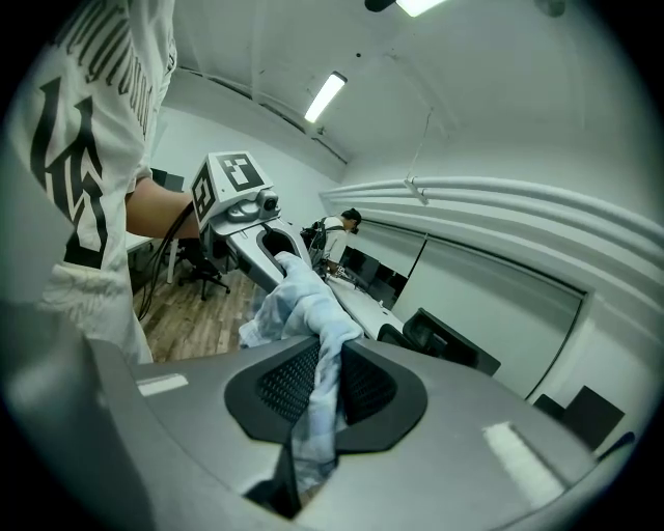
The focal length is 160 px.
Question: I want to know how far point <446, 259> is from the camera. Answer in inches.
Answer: Approximately 56.0 inches.

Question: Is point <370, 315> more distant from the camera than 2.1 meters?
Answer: No.

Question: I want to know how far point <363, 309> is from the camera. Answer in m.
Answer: Estimated at 1.368 meters.

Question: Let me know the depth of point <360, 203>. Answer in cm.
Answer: Close to 253.0 centimeters.

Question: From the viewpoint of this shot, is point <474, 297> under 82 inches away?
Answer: Yes.

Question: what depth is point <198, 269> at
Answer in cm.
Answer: Looks like 137.4 centimeters.

